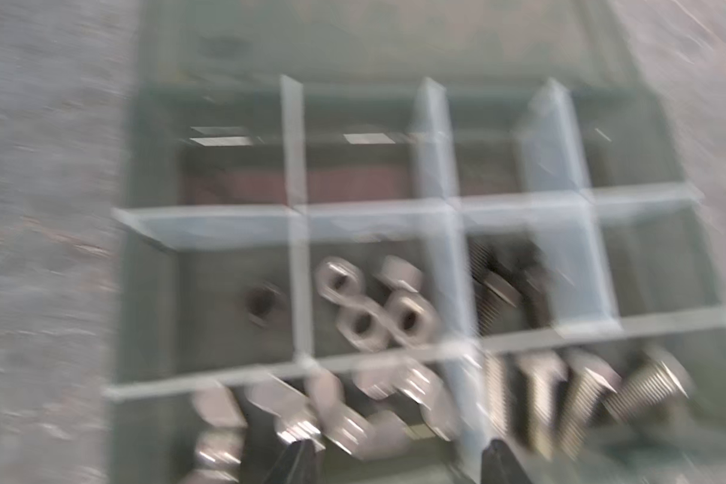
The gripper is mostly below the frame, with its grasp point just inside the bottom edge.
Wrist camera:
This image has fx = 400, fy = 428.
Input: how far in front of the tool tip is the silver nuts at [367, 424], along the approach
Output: Around 0.077 meters to go.
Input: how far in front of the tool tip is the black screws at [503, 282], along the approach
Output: Around 0.130 meters to go.
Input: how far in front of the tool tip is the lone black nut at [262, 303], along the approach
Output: Around 0.119 meters to go.
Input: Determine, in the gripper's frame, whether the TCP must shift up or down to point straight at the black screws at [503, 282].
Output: For pointing at the black screws at [503, 282], the required vertical shift in the gripper's frame is down.
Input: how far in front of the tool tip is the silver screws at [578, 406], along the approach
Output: Around 0.095 meters to go.
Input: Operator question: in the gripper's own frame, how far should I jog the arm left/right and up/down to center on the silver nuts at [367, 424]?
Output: The sideways and vertical offset from the gripper's axis to the silver nuts at [367, 424] is 0.012 meters left and 0.078 meters down.
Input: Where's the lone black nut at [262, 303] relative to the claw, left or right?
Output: Left, judging by the image.
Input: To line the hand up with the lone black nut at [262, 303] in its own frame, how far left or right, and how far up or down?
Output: Move the gripper 0.070 meters left and 0.040 meters down.
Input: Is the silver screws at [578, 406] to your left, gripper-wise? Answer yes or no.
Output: No
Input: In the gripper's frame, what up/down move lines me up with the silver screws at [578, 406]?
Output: The up/down offset of the silver screws at [578, 406] from the tool axis, in gripper coordinates, is 0.089 meters down.
